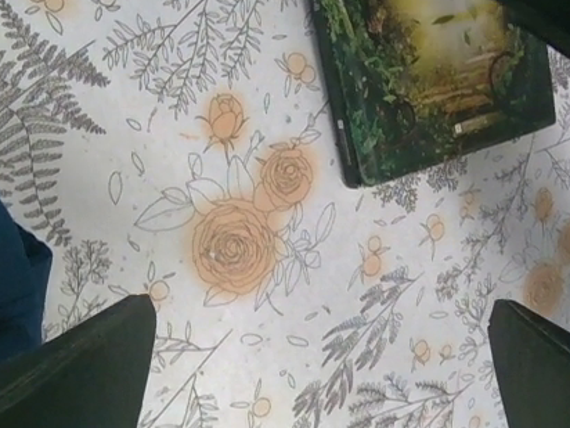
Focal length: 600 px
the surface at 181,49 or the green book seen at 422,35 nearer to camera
the surface at 181,49
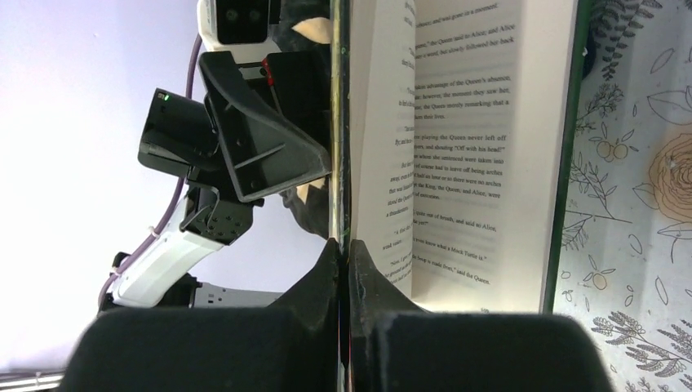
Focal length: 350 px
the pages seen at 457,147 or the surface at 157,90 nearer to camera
the pages seen at 457,147
